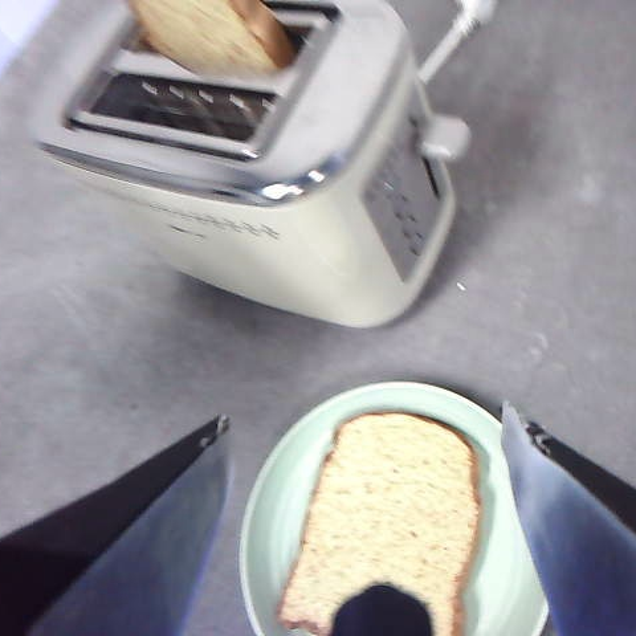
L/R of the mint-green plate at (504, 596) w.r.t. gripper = right
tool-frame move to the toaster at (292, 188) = left by 1.6 in; up by 0.8 in; forward by 7.9 in
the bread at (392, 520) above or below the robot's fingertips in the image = below
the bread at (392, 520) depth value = 15.1 in
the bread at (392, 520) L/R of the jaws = right
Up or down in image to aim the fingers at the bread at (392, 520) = down
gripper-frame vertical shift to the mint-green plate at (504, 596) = down by 8.5 in
